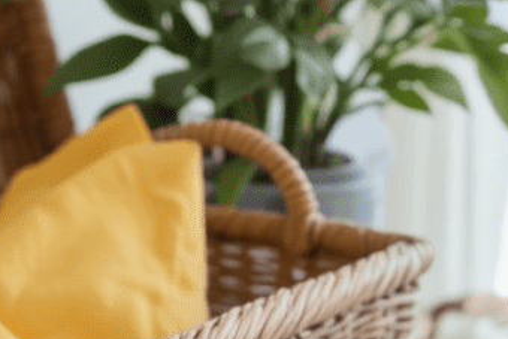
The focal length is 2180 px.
camera range to the gray planter (metres) = 1.5
